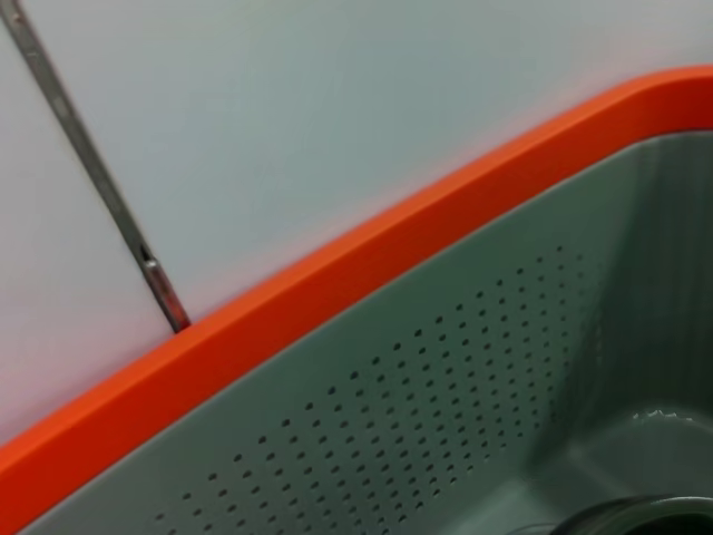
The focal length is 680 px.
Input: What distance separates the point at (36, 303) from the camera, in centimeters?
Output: 19.1 cm
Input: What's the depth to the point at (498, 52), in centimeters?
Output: 22.6 cm
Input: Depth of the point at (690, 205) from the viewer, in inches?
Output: 11.1 in
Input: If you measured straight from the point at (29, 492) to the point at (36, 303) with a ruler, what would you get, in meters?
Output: 0.055 m
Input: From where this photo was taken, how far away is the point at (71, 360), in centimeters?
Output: 20.4 cm
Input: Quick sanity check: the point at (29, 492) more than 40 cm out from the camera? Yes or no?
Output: No
